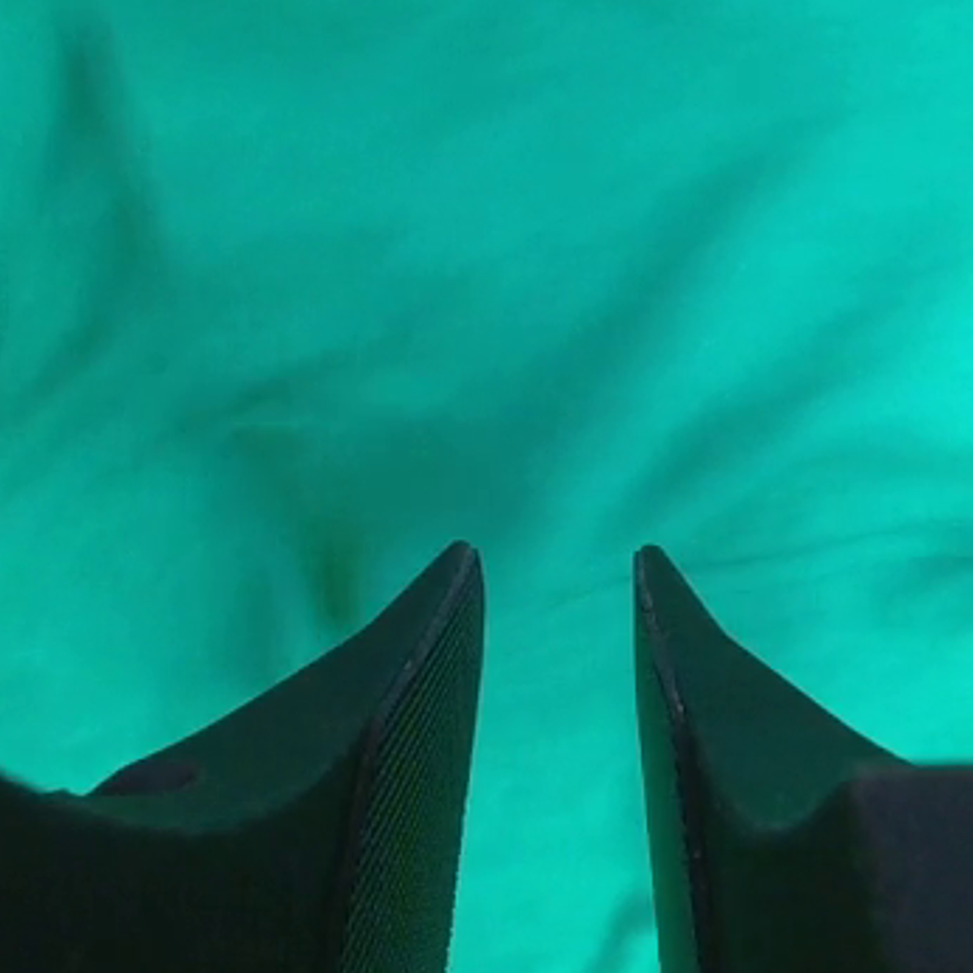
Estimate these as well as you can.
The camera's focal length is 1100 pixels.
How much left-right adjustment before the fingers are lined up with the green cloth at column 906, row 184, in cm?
right by 5.8 centimetres

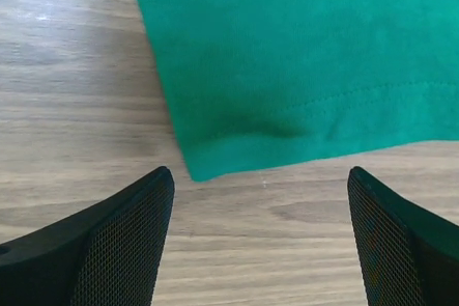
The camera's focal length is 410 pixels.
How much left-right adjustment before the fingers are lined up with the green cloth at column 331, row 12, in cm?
right by 2.6 centimetres

